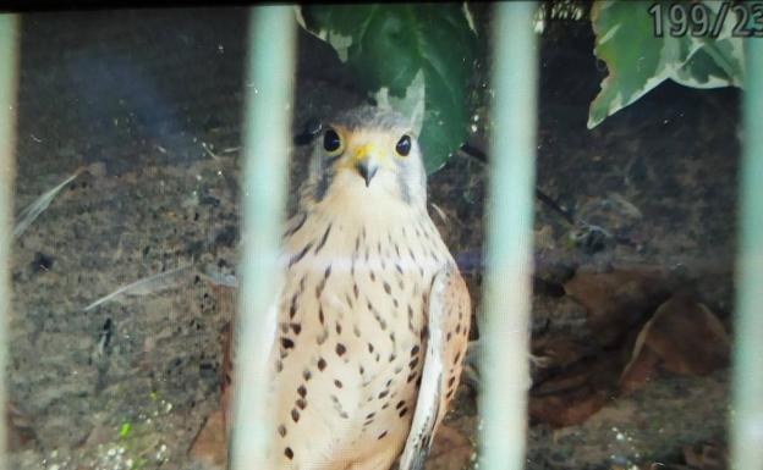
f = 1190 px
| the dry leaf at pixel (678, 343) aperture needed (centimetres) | 3.3 |
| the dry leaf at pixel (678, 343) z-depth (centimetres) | 51.4 |
